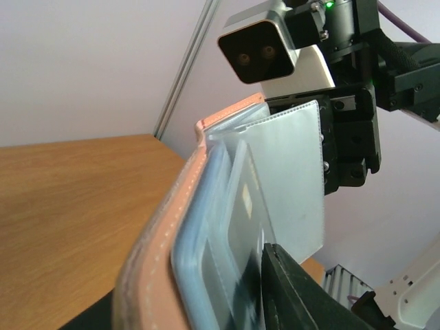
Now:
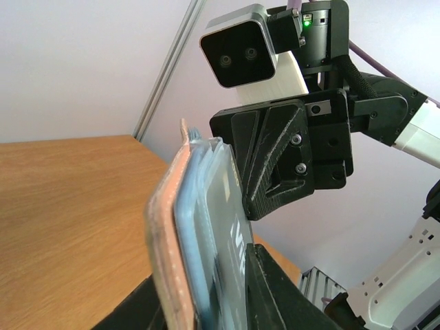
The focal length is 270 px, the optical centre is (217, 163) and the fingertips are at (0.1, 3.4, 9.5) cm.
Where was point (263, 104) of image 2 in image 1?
[287, 99]
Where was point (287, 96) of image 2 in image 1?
[312, 90]
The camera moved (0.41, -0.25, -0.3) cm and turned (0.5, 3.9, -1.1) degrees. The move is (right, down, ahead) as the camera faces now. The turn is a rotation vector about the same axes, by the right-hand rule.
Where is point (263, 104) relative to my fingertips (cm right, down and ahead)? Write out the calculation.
Same point in image 1: (287, 99)
Lens distortion: small
Without the rotation = (287, 99) rotated by (-0.5, -3.9, 1.1) degrees = (269, 104)
Disparity in x = 269 − 263 = 6 px, too small to triangulate
Depth by eye ≈ 19.5 cm
Right of the camera = (x − centre x) × depth / focal length = (263 − 217) × 19.5 / 270 = 3.3 cm
Down from the camera = (y − centre y) × depth / focal length = (104 − 163) × 19.5 / 270 = -4.3 cm
Offset = (right, down, depth) − fingertips = (3.3, -4.3, 19.5) − (0.1, 3.4, 9.5) = (3.2, -7.7, 10.0) cm
If I closed now, would that point be between the fingertips? no
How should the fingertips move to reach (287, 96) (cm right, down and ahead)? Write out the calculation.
Same point in image 1: (312, 90)
Lens distortion: small
Without the rotation = (312, 90) rotated by (-0.5, -3.9, 1.1) degrees = (293, 96)
Disparity in x = 293 − 287 = 6 px, too small to triangulate
Depth by eye ≈ 20.2 cm
Right of the camera = (x − centre x) × depth / focal length = (287 − 217) × 20.2 / 270 = 5.2 cm
Down from the camera = (y − centre y) × depth / focal length = (96 − 163) × 20.2 / 270 = -5.0 cm
Offset = (right, down, depth) − fingertips = (5.2, -5.0, 20.2) − (0.1, 3.4, 9.5) = (5.1, -8.4, 10.7) cm
If I closed now, would that point be between the fingertips? no
